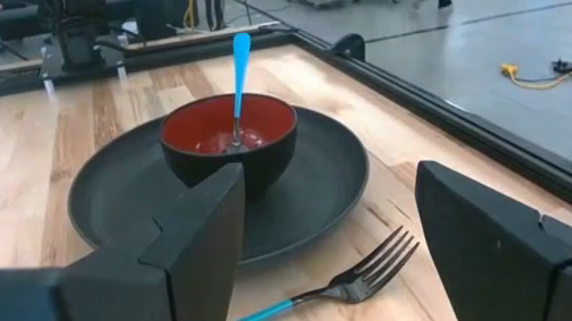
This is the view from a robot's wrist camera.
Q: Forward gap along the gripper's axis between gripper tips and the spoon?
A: 25.9 centimetres
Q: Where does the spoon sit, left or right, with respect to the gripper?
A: Left
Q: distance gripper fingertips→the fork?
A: 20.2 centimetres
